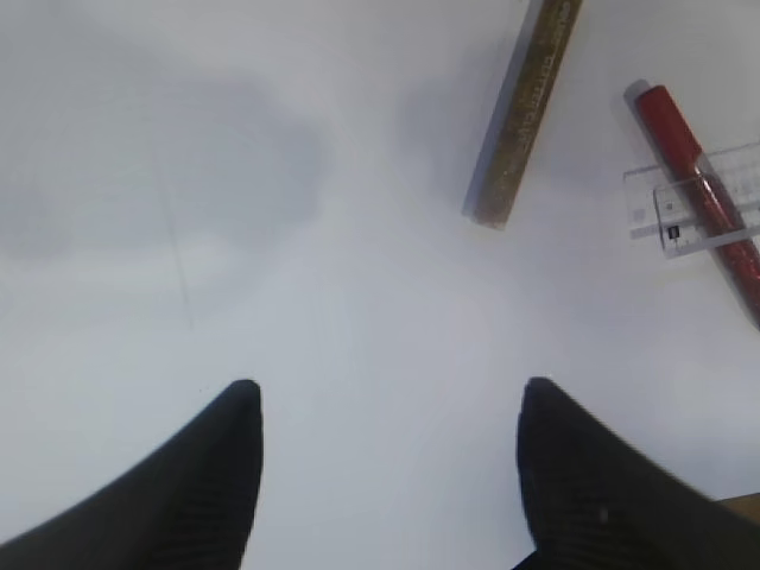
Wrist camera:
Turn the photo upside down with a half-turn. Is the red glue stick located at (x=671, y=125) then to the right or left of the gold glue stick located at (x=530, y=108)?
left
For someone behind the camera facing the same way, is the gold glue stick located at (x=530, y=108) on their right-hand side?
yes
